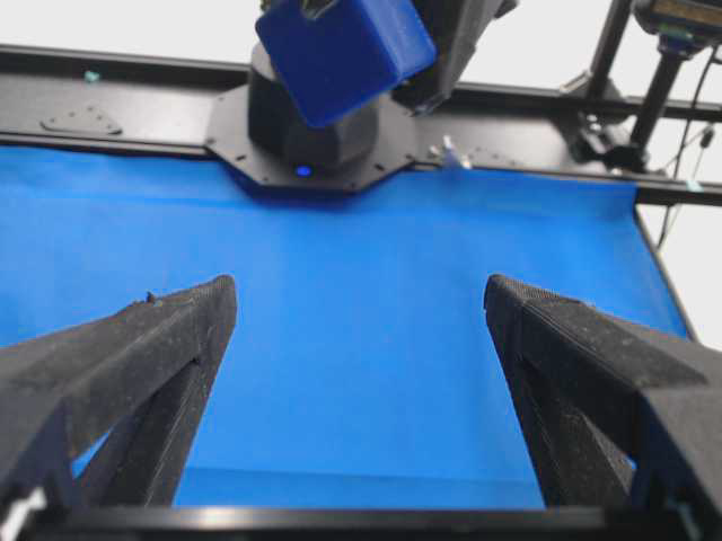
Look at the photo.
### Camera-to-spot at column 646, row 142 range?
75.8 cm

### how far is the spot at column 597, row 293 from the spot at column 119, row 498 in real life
52.9 cm

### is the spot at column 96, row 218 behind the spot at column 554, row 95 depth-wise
nope

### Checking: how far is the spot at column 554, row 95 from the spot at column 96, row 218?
51.1 cm

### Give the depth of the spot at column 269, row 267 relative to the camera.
57.9 cm

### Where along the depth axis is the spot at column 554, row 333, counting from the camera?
11.9 cm

